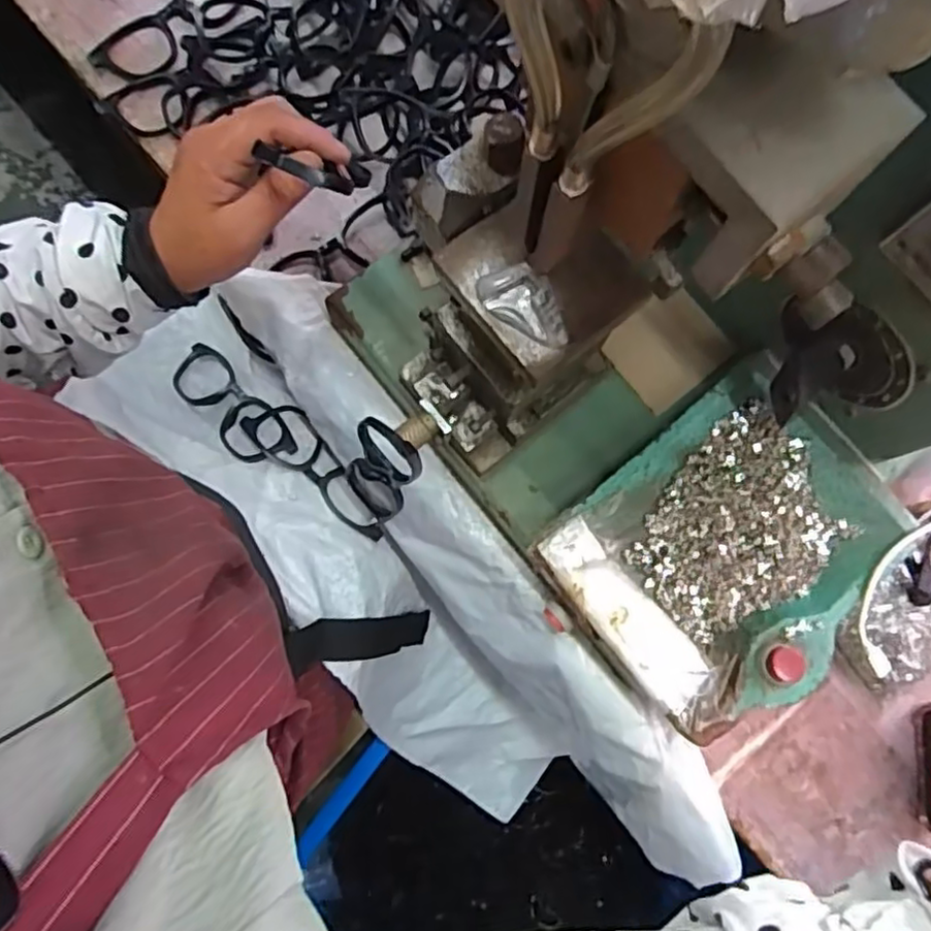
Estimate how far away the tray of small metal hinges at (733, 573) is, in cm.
41.6
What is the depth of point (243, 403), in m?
0.570
